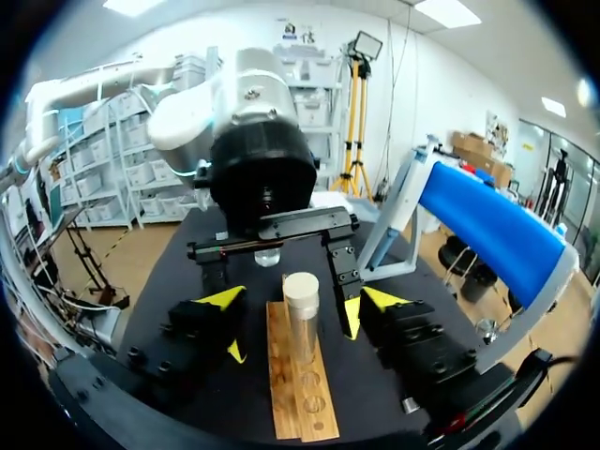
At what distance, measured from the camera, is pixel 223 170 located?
0.313 feet

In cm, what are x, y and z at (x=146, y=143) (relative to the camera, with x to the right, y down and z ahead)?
(-162.8, -77.9, 145.2)

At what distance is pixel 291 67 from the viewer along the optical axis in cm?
134.5

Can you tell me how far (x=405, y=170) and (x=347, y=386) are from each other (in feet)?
1.114

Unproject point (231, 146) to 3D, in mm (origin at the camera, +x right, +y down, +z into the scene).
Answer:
(-40, -39, 97)

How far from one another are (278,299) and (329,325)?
108mm

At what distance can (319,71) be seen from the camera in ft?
4.512

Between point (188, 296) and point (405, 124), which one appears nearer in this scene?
point (188, 296)

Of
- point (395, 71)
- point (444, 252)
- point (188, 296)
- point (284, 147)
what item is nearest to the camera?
point (284, 147)

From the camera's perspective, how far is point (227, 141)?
0.330ft

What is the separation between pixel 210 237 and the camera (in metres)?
0.515

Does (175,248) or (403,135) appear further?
(403,135)

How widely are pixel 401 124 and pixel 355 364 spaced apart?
276.5 centimetres

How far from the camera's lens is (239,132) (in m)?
0.100

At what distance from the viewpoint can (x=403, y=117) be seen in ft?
7.078

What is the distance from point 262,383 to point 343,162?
1852mm

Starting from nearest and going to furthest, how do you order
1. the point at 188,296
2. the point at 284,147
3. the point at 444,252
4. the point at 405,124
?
the point at 284,147, the point at 188,296, the point at 444,252, the point at 405,124

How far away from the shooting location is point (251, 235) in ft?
0.506

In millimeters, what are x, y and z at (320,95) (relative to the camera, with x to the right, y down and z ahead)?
(127, -980, 1342)

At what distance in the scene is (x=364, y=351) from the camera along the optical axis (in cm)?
25.4

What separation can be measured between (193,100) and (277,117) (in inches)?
5.45

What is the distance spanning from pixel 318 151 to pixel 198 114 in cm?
216.5

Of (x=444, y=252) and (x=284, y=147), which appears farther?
(x=444, y=252)
